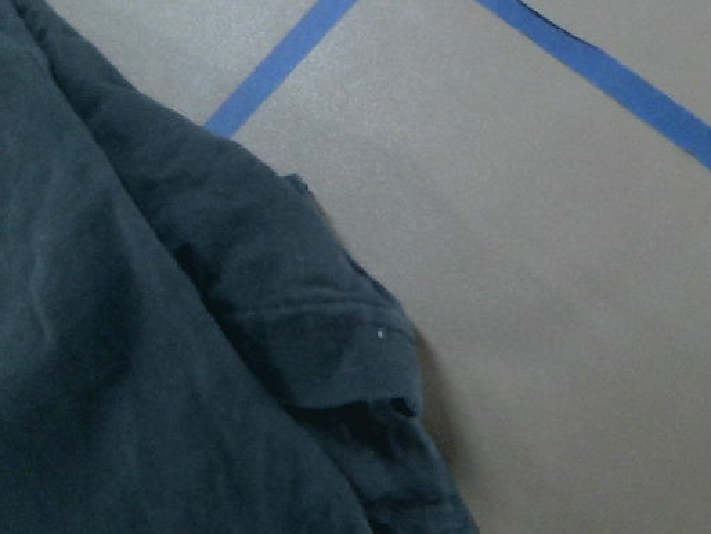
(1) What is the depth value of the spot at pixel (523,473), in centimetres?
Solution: 16.3 cm
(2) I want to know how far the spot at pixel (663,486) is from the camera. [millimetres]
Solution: 156 mm
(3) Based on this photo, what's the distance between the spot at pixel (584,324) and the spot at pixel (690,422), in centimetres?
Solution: 3.5 cm
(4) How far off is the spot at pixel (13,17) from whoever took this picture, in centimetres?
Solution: 20.6 cm
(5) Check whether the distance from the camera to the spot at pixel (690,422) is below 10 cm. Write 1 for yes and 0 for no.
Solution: 0
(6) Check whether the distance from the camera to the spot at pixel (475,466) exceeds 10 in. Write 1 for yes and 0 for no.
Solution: 0
